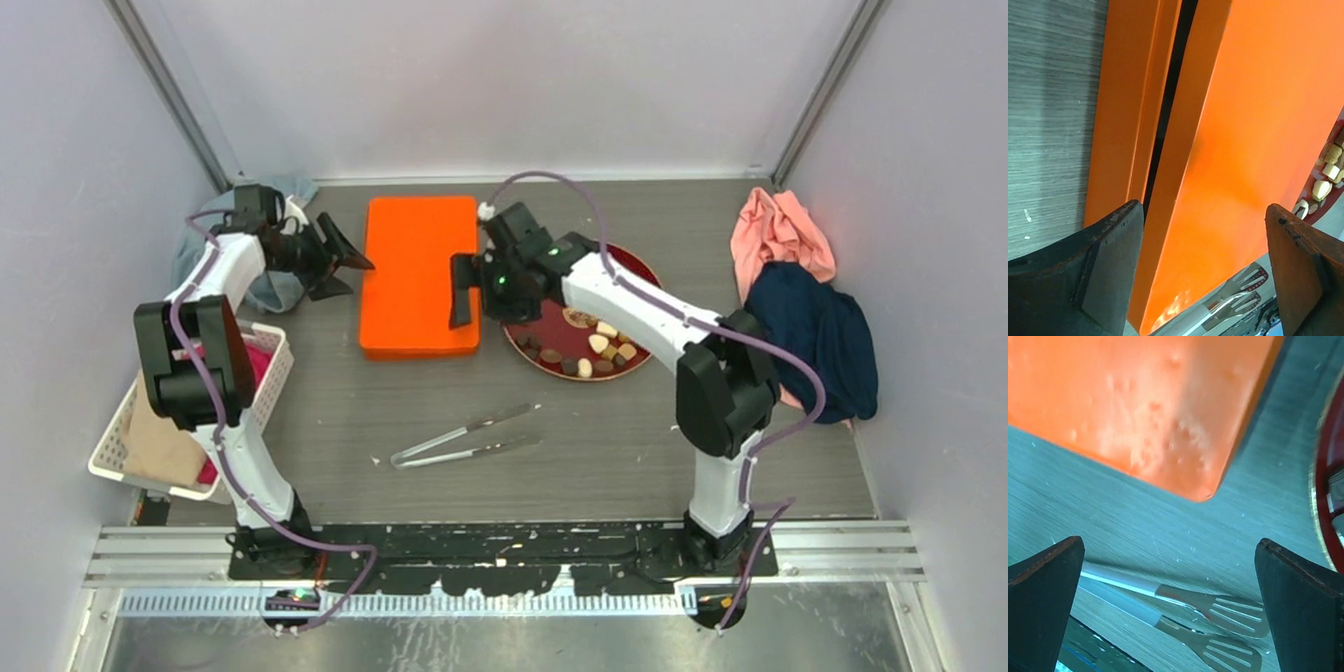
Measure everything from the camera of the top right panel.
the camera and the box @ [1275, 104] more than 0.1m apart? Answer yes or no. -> yes
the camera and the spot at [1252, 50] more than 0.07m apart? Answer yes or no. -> yes
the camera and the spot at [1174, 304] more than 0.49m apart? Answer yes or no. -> no
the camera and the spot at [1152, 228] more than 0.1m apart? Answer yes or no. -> yes
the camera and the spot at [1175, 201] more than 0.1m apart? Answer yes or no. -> yes
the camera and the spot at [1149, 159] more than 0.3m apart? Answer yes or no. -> no
